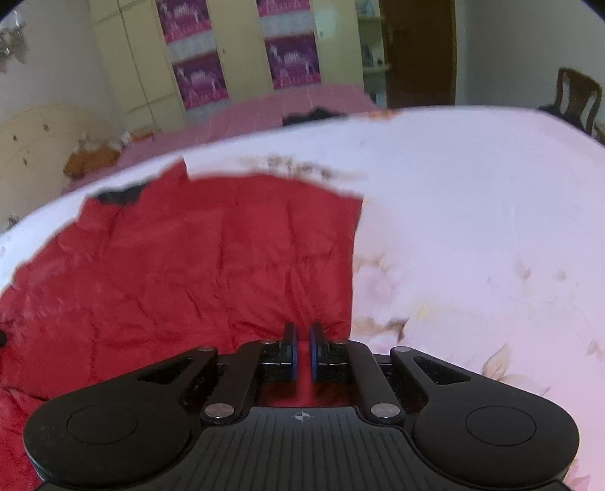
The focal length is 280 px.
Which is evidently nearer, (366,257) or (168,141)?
(366,257)

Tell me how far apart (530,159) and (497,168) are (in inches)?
3.84

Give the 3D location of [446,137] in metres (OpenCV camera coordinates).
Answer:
(0.221, -0.200, 0.377)

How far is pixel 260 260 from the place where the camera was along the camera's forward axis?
0.225m

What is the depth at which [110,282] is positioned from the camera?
9.25 inches

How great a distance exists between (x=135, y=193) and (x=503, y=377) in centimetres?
48.1

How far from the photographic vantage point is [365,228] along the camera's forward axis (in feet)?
0.839

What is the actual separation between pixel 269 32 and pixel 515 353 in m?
2.327

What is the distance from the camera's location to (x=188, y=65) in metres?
1.670

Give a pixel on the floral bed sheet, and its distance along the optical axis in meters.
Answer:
(472, 227), 0.238 meters

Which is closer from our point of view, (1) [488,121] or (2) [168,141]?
(1) [488,121]

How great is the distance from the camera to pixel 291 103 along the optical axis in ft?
4.719

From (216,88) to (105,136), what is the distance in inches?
37.83

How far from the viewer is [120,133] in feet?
5.973

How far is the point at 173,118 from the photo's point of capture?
1969 millimetres

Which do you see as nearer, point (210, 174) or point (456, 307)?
point (456, 307)

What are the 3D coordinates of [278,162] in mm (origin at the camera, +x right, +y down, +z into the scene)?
(-38, -139, 371)

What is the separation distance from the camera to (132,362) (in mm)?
171
